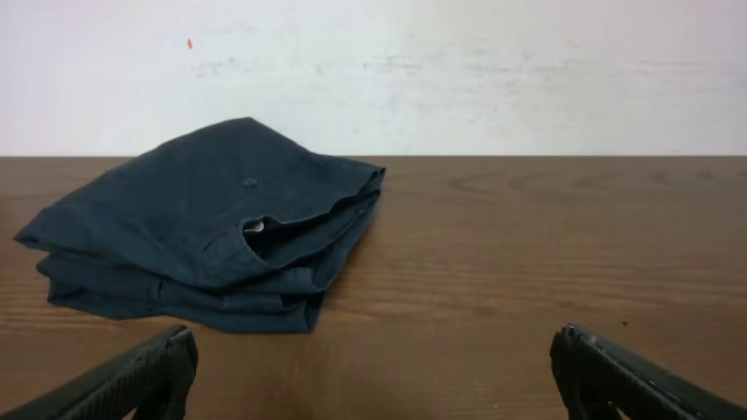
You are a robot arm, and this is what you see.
How far in the gripper's pointing direction does the dark cloth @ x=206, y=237 lie beyond the fingertips (millimetres)? 177 mm.
In the left-right direction, how far is the dark cloth from the fingers (millimetres)? Left by 129 mm.
